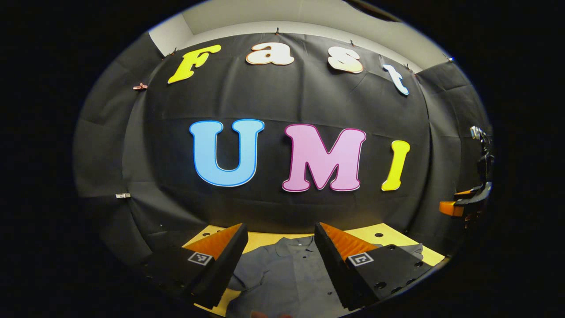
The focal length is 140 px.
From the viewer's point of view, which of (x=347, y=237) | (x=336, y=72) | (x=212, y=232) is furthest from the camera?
(x=212, y=232)

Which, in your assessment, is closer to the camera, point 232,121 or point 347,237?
point 347,237

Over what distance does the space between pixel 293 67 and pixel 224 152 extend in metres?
0.54

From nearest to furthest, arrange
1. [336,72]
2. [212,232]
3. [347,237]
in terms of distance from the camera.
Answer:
1. [347,237]
2. [336,72]
3. [212,232]

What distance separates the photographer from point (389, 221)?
0.65 m

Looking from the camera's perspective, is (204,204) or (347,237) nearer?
(347,237)

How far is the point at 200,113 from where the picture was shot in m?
0.53

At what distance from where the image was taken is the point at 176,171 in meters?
0.55

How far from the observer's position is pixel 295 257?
46.6cm

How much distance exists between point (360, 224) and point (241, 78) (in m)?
1.06

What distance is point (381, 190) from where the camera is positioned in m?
0.60

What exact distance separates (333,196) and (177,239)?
2.975 ft

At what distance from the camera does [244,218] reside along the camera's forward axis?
25.00 inches

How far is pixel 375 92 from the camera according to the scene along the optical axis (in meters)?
0.52

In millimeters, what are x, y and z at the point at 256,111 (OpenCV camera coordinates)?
(-107, -239, 539)

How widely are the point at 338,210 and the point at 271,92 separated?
2.257 ft

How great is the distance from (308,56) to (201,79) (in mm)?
551

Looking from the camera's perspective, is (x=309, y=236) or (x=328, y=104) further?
(x=309, y=236)

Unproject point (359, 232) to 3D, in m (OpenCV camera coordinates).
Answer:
(0.445, 0.458, 0.636)

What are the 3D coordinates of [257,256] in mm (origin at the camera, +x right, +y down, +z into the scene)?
(-100, 437, 448)

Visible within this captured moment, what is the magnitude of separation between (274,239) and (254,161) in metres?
0.46

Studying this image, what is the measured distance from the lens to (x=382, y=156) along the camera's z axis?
56.8 cm

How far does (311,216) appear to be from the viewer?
620 mm
